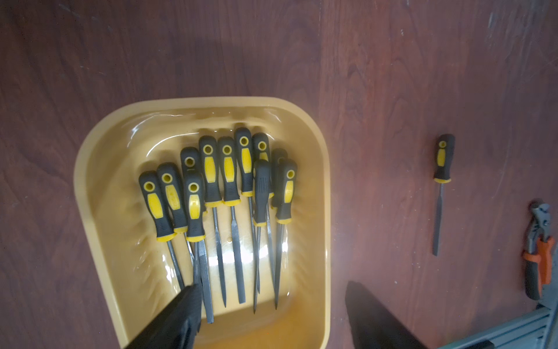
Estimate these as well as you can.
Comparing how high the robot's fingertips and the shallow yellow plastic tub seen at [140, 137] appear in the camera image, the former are lower.
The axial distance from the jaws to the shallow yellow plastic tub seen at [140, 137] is 9.0 cm.
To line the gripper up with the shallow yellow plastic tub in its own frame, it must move 4.6 cm up.
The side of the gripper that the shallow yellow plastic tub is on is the left.
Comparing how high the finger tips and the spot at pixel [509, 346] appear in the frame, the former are higher.
